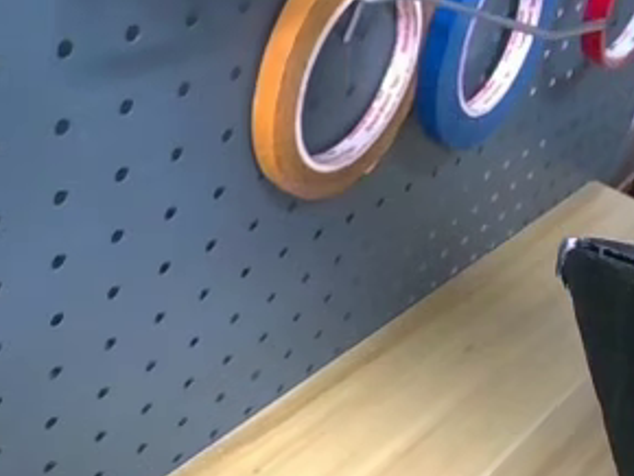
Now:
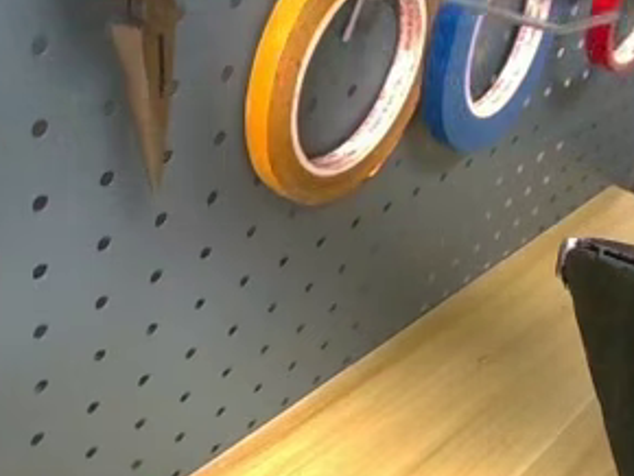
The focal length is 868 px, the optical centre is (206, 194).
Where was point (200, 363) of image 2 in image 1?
[202, 351]
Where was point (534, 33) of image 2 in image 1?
[525, 38]
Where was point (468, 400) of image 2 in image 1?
[456, 388]
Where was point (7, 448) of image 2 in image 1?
[22, 431]
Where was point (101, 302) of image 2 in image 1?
[113, 292]
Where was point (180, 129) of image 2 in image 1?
[191, 128]
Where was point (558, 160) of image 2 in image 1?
[541, 157]
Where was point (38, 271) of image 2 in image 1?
[56, 262]
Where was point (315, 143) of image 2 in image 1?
[316, 140]
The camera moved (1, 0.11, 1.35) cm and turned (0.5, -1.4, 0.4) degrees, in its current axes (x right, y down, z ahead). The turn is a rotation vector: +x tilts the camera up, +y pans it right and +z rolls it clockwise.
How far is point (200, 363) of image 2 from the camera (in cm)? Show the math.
Same point in image 1: (202, 351)
Lens distortion: small
With the camera's turn undone = (202, 351) rotated by (-0.5, 1.4, -0.4) degrees = (224, 359)
Shift in x = 224 - 200 = 24 px
Pixels from centre = 224 - 206 = 18 px
Depth = (focal length · move right - pixels from centre · move ahead) / shift = (868 · 1 - 18 · 1.35) / 24 = (868 - 24.3) / 24 = 843.7 / 24 = 35.2 cm
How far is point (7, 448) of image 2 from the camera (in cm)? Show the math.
Same point in image 1: (22, 431)
Lens distortion: small
With the camera's turn undone = (22, 431) rotated by (-0.5, 1.4, -0.4) degrees = (45, 439)
Shift in x = 45 - 7 = 38 px
Pixels from centre = 45 - 206 = -161 px
Depth = (focal length · move right - pixels from centre · move ahead) / shift = (868 · 1 - (-161) · 1.35) / 38 = (868 - (-217.35)) / 38 = 1085.35 / 38 = 28.6 cm
